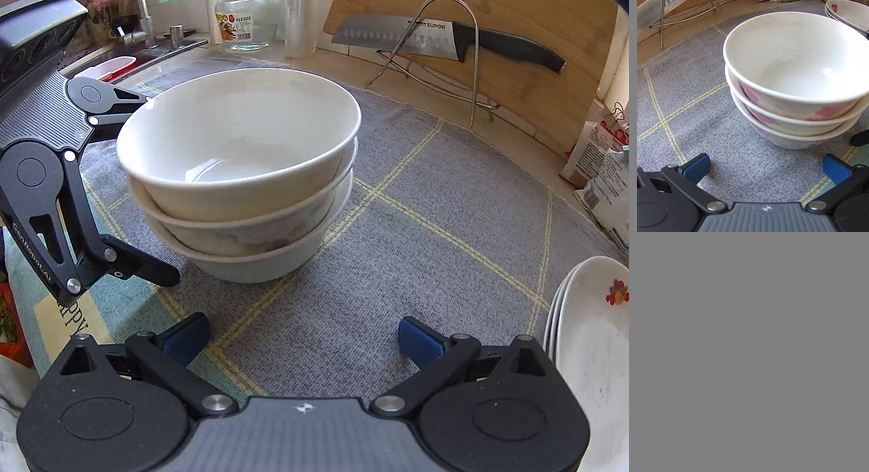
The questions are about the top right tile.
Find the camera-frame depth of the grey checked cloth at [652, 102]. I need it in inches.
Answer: I'd say 7.9 inches.
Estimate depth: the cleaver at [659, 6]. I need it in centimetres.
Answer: It's roughly 23.4 centimetres from the lens.
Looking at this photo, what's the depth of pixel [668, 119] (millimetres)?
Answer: Around 184 millimetres.
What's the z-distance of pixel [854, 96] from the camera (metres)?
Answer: Depth: 0.072 metres.
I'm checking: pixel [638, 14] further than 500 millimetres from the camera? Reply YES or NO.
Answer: NO.
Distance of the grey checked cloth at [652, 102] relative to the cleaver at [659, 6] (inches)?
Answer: 7.3 inches
